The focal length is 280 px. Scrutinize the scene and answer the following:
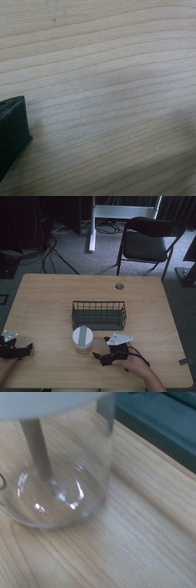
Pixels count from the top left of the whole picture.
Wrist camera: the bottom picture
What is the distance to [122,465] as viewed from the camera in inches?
7.64

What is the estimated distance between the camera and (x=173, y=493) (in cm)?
17.9

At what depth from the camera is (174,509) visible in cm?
17.1

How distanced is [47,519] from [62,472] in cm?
3.5

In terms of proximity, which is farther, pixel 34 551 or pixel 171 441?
pixel 171 441

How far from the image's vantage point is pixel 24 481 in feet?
0.397

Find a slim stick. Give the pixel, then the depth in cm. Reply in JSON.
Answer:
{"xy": [37, 451], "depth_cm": 10.7}

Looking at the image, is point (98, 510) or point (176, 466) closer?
point (98, 510)

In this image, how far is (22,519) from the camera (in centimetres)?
14.7

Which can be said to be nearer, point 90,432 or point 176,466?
point 90,432

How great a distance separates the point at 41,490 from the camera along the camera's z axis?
12.7 cm

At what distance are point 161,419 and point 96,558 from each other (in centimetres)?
10.9

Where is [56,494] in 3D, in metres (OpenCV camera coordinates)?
(-0.020, 0.002, 0.132)

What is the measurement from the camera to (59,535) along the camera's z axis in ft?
0.518

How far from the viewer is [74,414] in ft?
0.321

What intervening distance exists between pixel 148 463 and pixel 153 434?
2.2cm

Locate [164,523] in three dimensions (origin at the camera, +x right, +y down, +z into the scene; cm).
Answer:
(3.8, 2.0, 16.5)

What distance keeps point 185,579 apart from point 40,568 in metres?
0.075
